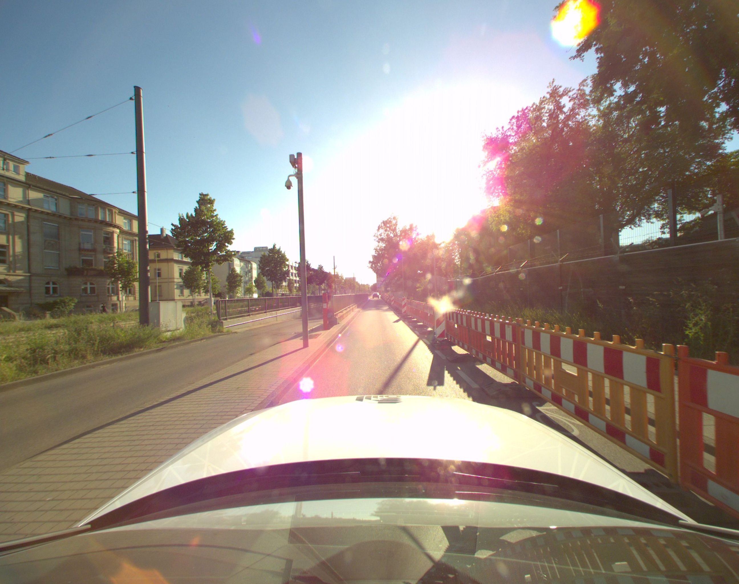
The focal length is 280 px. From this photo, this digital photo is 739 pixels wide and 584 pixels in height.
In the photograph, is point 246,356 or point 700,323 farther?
point 246,356

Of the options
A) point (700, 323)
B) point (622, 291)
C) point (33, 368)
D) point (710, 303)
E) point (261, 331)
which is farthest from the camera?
point (261, 331)

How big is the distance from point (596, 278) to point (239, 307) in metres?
15.4

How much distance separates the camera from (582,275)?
853cm

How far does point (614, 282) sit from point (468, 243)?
47.8 metres

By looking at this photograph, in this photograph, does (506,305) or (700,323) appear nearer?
(700,323)

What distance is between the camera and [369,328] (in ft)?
40.7

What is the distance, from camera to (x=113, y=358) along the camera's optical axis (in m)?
6.82

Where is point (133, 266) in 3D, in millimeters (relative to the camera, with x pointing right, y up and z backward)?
(-21951, 2169, -25134)

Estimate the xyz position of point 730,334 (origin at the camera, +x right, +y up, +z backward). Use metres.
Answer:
(6.43, -0.79, -4.99)

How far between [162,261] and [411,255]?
54055mm

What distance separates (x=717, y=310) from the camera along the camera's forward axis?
16.6 feet

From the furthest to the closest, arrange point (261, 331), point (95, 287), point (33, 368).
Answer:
1. point (95, 287)
2. point (261, 331)
3. point (33, 368)

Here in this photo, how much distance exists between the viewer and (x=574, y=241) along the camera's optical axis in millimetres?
29969

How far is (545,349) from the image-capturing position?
352 centimetres

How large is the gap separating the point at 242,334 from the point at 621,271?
43.8ft

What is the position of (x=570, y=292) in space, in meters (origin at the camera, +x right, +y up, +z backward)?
(6.48, -0.07, -9.17)

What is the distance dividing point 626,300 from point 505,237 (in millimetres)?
28354

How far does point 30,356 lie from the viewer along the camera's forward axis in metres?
6.07

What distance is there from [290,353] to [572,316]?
26.1 feet

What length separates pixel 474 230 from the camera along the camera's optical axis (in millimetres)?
50069

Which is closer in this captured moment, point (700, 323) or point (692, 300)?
point (700, 323)

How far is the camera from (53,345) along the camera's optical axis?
6.73 m
